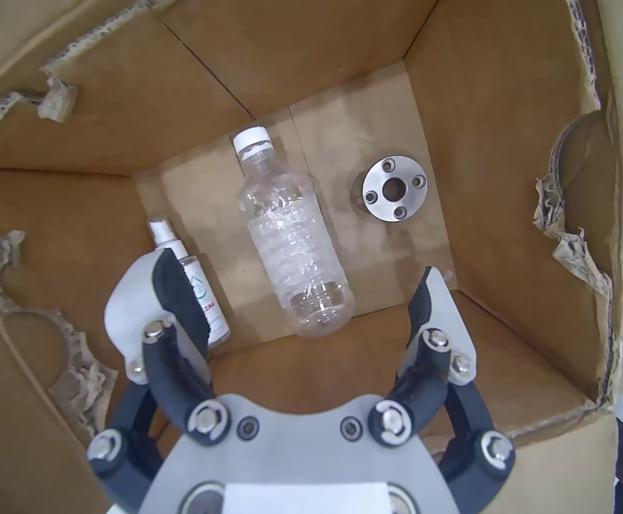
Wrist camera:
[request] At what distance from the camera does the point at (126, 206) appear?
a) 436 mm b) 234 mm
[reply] b) 234 mm
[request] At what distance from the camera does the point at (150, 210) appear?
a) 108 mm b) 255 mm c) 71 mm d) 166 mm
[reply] b) 255 mm
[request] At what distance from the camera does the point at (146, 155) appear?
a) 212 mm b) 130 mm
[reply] a) 212 mm
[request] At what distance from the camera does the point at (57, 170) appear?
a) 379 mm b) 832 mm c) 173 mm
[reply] c) 173 mm
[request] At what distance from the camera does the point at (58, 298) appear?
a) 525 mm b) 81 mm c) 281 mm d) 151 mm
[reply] d) 151 mm
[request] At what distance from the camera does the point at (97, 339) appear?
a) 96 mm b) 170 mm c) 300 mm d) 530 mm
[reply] b) 170 mm
